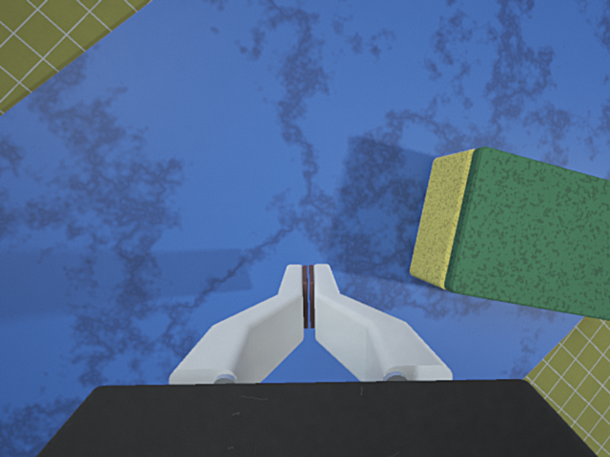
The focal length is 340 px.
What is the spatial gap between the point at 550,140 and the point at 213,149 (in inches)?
7.21

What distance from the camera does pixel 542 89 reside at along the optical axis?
187mm

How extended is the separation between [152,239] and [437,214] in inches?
5.27

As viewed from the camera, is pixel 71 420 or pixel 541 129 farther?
pixel 541 129

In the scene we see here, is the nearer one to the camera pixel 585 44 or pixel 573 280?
pixel 573 280

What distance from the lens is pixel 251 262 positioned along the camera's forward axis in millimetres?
165

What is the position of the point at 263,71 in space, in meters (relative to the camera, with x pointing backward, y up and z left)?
(-0.160, 0.074, 0.019)

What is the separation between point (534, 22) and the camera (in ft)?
0.60

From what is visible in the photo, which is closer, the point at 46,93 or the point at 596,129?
the point at 46,93

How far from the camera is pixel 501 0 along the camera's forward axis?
0.18m

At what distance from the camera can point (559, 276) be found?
153mm

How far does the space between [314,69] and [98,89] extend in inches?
3.82

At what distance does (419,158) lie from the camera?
0.582 feet

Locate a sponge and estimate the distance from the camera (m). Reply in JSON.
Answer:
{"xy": [517, 232], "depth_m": 0.147}

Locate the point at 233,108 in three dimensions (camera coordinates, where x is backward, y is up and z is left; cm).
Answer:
(-15.9, 5.6, 3.4)

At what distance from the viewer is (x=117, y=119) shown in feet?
0.49

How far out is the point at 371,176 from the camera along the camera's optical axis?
17.3 cm

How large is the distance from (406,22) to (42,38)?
167 millimetres
